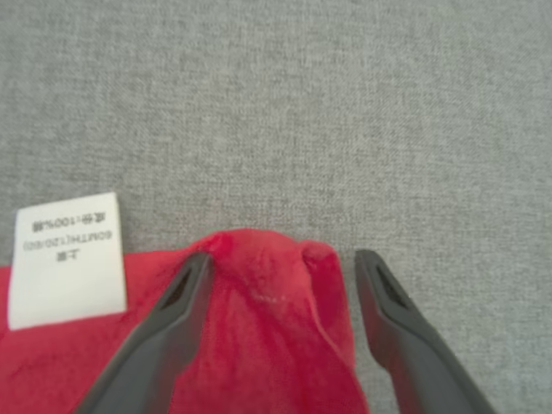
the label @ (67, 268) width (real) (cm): 2.7
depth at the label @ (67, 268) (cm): 9.2
